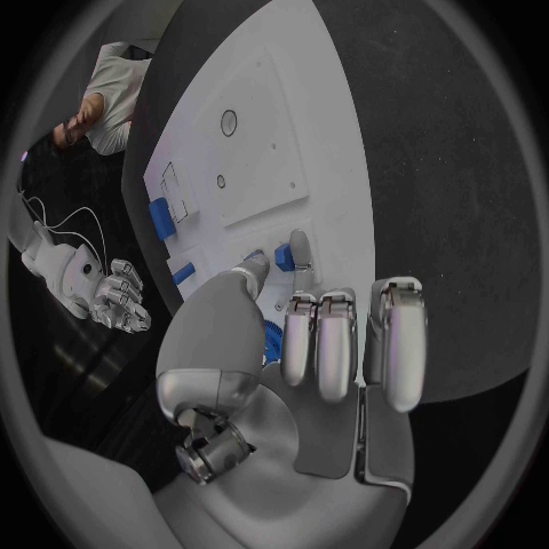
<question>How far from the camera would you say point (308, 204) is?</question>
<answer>12.3 centimeters</answer>
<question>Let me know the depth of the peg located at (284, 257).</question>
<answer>13.2 centimeters</answer>
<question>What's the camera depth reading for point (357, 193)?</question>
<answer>10.1 centimeters</answer>
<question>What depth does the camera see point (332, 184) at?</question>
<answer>10.7 centimeters</answer>
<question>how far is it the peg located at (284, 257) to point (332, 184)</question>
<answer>6.2 centimeters</answer>
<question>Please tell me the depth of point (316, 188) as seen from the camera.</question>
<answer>11.4 centimeters</answer>
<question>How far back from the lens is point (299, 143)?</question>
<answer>10.4 centimeters</answer>
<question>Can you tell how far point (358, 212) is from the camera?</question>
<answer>10.7 centimeters</answer>
